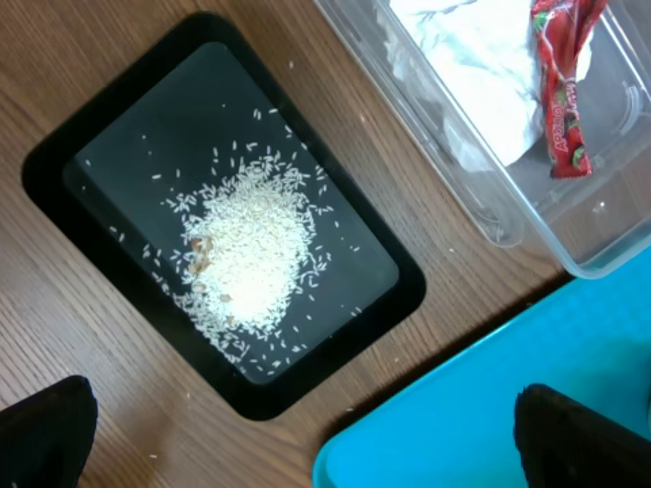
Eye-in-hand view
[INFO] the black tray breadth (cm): 20
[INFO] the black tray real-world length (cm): 29
